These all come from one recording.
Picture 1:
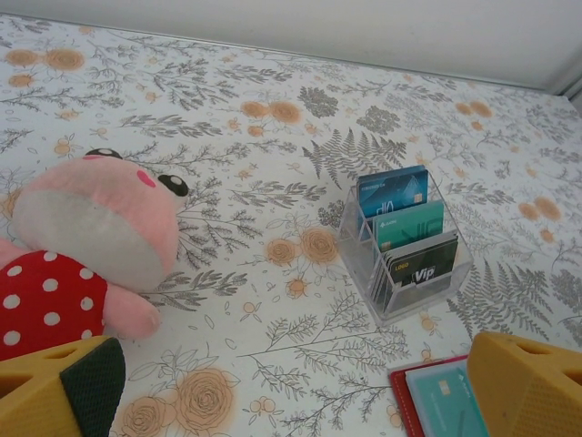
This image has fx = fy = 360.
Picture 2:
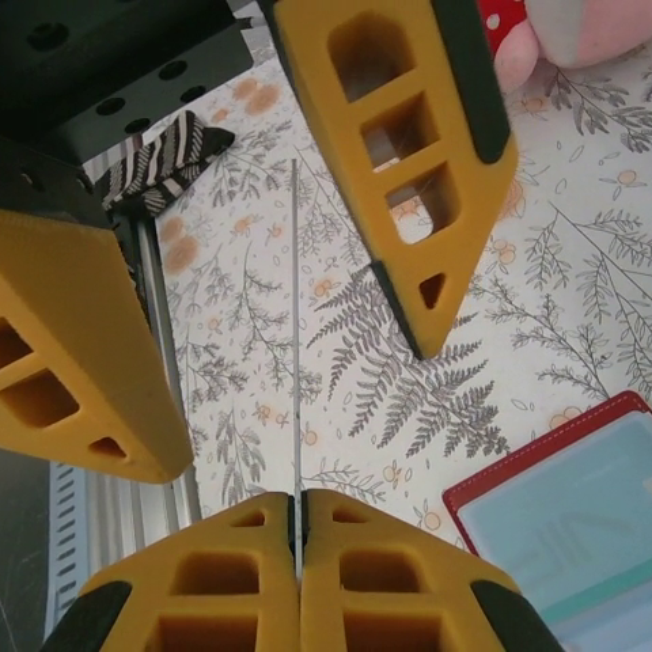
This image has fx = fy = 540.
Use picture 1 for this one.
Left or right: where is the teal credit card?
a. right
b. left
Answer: a. right
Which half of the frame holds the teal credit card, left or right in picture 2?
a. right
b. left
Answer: a. right
